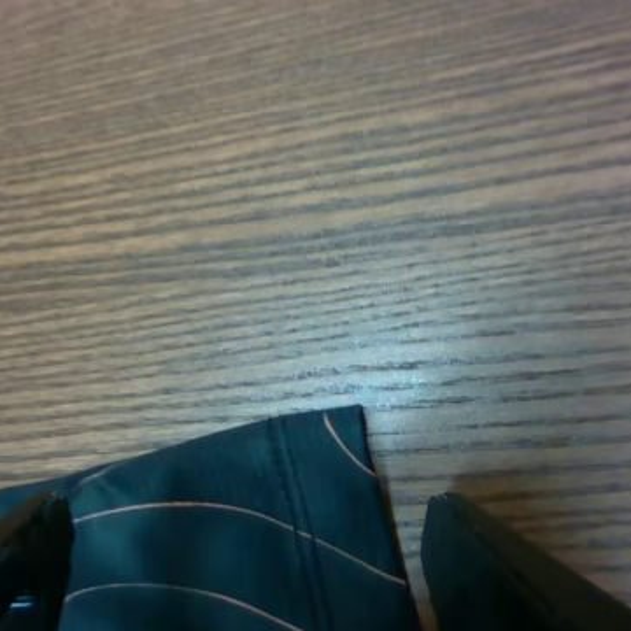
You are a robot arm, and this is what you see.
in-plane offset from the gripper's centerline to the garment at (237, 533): left: 0.1 in, down: 1.0 in
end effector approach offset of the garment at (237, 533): 0.9 in
